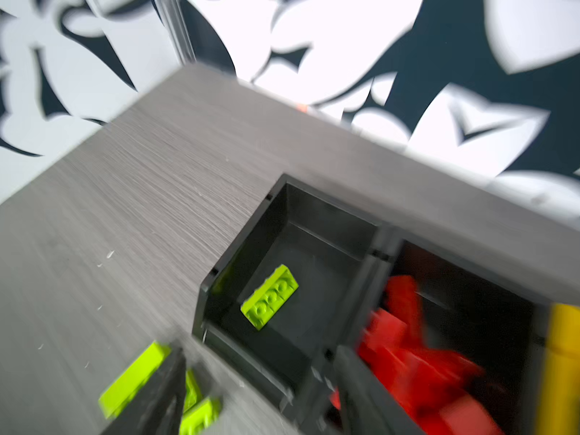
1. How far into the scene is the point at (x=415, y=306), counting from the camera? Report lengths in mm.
242mm
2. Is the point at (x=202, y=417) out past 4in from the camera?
yes
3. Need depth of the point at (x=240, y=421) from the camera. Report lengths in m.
0.231m
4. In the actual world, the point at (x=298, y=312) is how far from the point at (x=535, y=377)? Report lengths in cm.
18.2cm
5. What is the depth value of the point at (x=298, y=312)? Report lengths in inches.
10.9in
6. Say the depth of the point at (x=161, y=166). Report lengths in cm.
40.4cm
